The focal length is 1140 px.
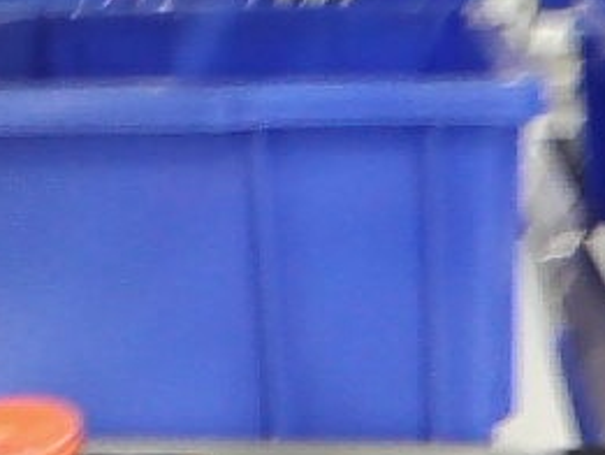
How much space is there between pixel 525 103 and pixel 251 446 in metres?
0.178

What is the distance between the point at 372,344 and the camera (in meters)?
0.468

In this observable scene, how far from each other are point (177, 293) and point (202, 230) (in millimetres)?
30

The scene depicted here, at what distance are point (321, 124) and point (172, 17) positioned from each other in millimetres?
452

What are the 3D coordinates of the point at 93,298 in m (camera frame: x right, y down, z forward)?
(-0.086, 0.029, 0.474)

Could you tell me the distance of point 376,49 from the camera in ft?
2.722

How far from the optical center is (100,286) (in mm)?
472

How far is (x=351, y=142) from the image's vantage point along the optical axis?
43.6 centimetres

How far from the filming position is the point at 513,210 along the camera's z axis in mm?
445

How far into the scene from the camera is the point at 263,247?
0.456 m

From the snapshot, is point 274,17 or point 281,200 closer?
point 281,200

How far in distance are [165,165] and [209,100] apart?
0.134 feet

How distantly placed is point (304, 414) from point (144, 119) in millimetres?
143

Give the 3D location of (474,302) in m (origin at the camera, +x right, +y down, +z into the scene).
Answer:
(0.069, 0.030, 0.456)

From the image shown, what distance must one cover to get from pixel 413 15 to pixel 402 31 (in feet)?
0.048

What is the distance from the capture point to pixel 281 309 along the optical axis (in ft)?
1.531

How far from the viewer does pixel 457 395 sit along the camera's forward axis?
1.540 feet

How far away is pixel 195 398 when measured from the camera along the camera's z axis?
1.584 feet

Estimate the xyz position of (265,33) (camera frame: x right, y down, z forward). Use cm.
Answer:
(-2.7, -14.3, 83.7)
